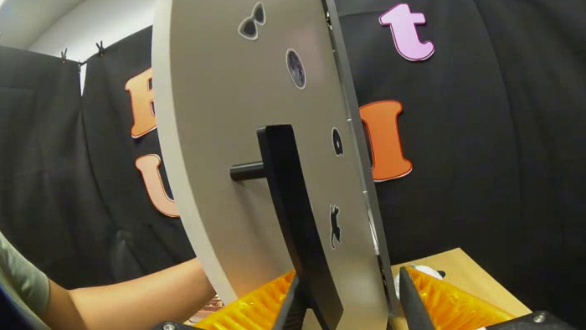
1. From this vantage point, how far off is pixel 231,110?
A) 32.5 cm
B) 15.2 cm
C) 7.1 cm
B
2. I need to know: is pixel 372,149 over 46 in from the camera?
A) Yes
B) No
B
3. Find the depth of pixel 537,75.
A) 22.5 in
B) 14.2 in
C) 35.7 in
A
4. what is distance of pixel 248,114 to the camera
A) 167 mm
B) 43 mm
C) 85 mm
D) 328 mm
A
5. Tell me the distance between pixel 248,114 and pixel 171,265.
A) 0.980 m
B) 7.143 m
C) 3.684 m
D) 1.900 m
A
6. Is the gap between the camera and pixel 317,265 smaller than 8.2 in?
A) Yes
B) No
A
